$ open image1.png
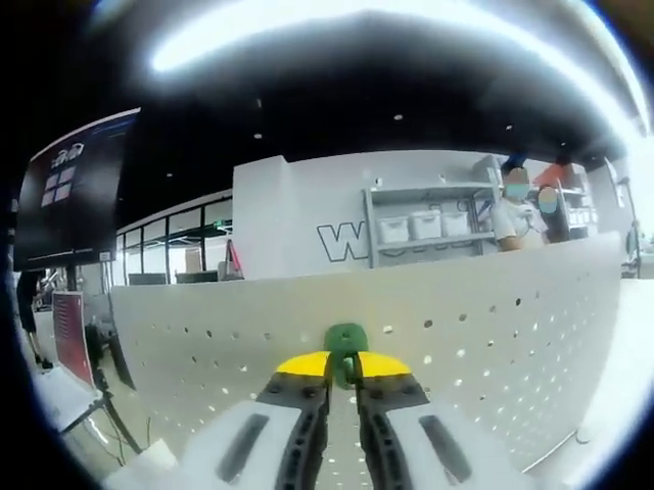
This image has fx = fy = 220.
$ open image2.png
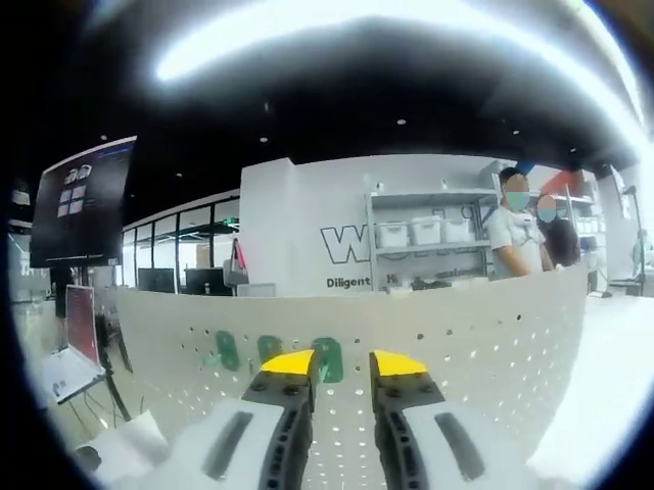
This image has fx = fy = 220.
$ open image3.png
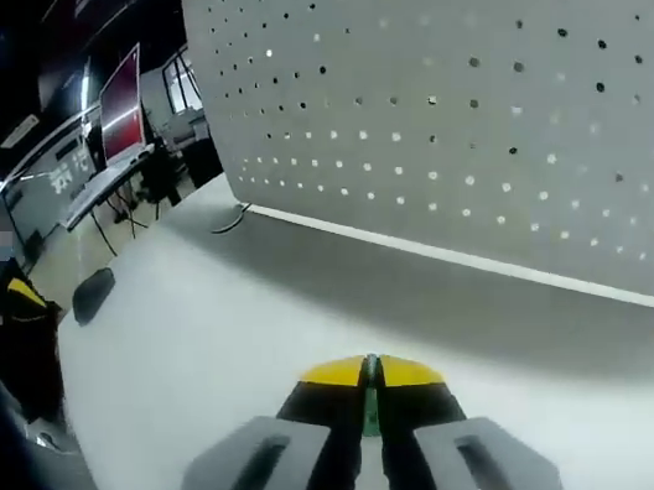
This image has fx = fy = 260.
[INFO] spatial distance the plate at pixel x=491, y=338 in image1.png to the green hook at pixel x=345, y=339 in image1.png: 10.2 cm.
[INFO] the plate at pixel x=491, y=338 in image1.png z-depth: 11.5 cm.
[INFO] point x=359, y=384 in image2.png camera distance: 16.1 cm.
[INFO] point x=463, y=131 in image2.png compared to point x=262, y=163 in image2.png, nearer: Point x=463, y=131 in image2.png.
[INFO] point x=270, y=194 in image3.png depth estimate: 29.1 cm.
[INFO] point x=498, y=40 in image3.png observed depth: 8.2 cm.
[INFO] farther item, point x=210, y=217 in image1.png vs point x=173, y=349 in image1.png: Point x=210, y=217 in image1.png.
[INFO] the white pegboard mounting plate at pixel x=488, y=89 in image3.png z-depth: 10.5 cm.
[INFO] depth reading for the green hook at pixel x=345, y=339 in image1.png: 11.8 cm.
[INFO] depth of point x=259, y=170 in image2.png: 274.3 cm.
